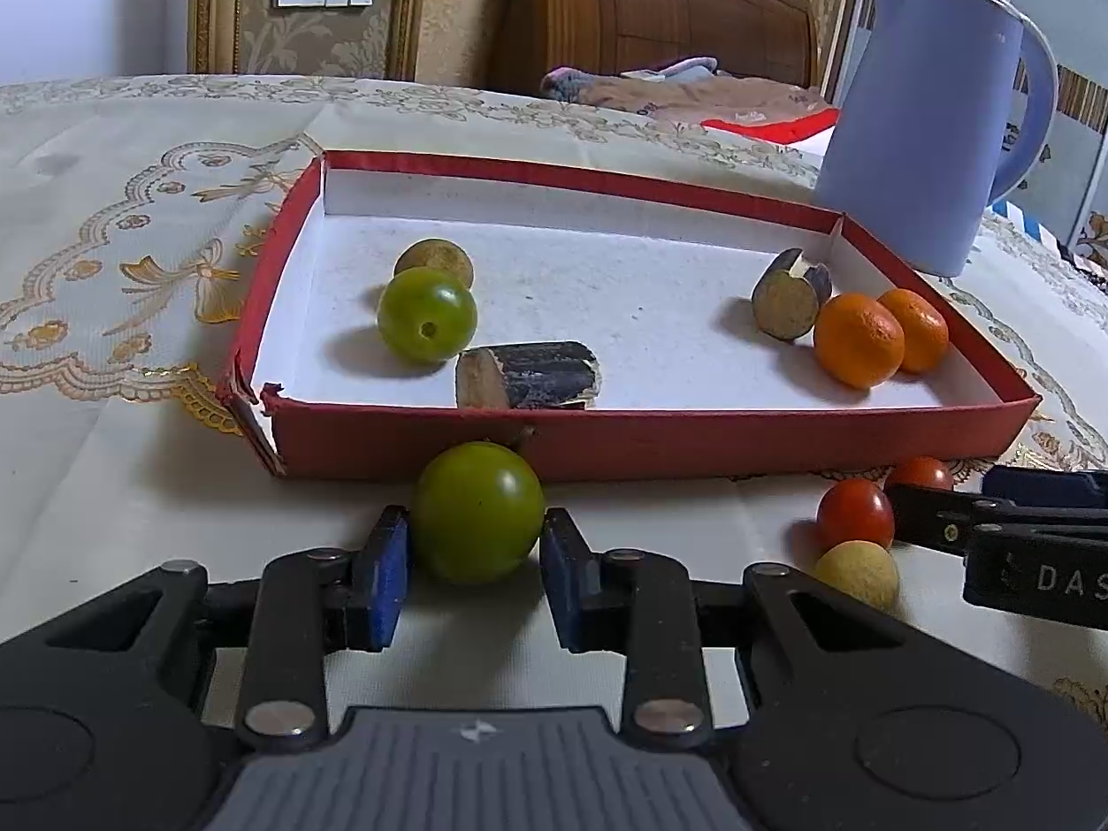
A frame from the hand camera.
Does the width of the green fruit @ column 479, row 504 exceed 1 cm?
Yes

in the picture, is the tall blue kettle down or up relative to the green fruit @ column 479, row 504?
up

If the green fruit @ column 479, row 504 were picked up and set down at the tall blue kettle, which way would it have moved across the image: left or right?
right

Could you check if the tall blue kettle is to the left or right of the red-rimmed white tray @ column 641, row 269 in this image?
right

